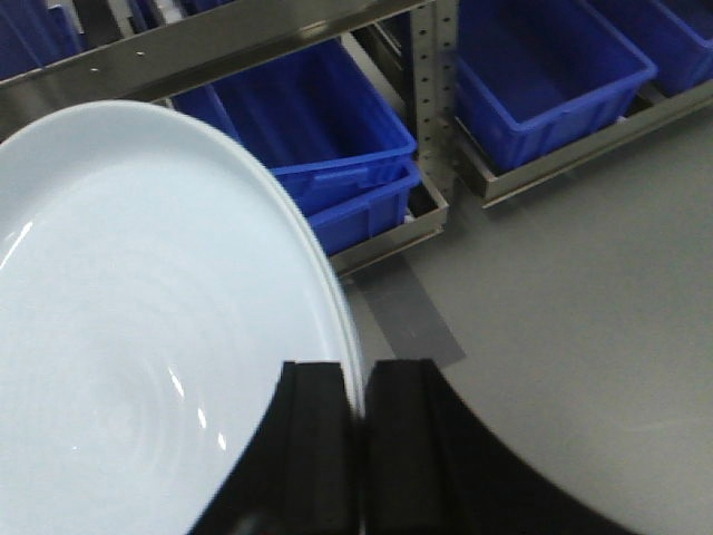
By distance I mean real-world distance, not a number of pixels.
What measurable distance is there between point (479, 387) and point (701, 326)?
0.51m

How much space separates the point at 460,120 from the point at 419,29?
38.9 cm

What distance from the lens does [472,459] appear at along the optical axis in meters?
0.08

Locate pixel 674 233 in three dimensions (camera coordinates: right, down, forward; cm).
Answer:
(75.2, -3.7, 131.4)

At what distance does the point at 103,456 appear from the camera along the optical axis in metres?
0.17

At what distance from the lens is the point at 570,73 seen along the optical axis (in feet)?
4.46

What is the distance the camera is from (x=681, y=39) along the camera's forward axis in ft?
3.90

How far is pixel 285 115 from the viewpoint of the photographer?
1241mm

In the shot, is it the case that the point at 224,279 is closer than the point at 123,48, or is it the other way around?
the point at 224,279

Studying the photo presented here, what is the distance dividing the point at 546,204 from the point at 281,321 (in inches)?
52.36

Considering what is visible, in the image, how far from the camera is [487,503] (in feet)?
0.23

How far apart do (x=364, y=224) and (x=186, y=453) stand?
0.99 meters

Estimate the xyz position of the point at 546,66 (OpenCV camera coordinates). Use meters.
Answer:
(0.476, -0.458, 1.388)

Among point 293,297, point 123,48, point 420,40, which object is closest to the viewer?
point 293,297

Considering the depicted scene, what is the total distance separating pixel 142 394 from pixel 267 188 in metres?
0.07

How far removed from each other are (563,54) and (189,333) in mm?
1416

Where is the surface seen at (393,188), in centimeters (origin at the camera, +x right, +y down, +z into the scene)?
(7.1, -11.4, 103.5)

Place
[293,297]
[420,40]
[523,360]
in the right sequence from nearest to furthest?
[293,297]
[420,40]
[523,360]

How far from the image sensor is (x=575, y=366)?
118.3cm

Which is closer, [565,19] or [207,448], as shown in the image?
[207,448]

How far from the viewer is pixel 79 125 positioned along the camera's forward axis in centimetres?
17.9

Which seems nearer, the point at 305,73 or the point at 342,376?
the point at 342,376

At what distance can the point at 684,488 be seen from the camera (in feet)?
3.47
